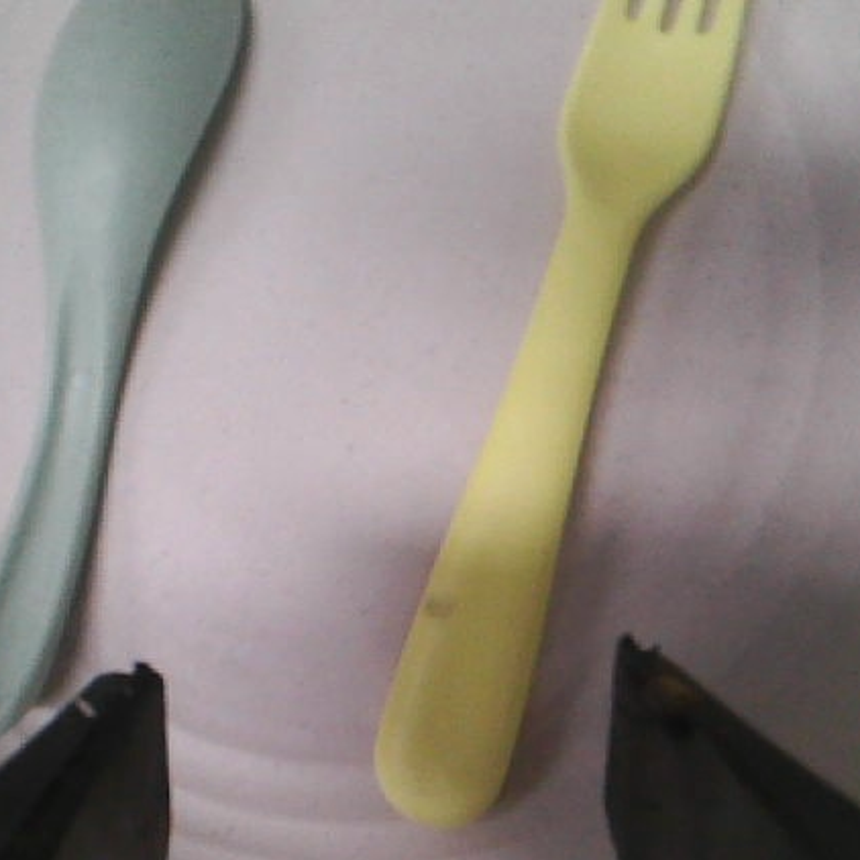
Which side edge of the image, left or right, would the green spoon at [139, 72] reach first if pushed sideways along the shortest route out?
left
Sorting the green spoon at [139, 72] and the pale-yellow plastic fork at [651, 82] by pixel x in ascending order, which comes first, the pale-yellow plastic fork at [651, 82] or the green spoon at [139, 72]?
the green spoon
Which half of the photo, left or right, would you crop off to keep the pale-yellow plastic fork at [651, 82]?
left
